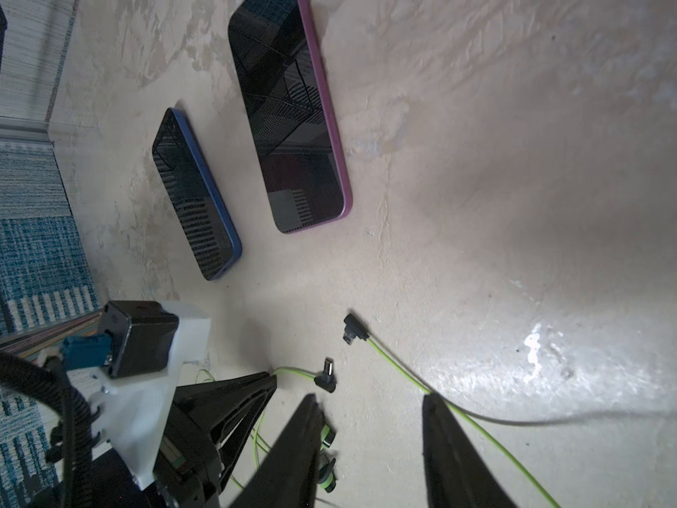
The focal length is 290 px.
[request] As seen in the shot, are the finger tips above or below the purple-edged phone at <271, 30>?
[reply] In the shot, the finger tips are below the purple-edged phone at <271, 30>.
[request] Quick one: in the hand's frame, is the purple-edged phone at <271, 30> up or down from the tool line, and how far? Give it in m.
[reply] Go 0.127 m up.
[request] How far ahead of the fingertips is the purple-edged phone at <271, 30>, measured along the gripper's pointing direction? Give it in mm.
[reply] 175 mm in the pointing direction.
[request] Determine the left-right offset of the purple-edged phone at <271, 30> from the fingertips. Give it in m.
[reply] Close to 0.071 m left.
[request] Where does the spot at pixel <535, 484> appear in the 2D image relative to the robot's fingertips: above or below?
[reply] The spot at pixel <535, 484> appears below the robot's fingertips in the 2D image.
